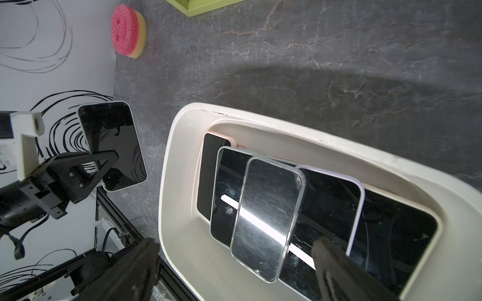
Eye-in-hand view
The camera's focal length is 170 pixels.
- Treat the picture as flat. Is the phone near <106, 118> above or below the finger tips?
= above
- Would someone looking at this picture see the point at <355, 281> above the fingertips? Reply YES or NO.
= NO
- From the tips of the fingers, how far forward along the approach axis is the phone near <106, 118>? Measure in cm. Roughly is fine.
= 22
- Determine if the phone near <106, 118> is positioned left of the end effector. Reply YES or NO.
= YES
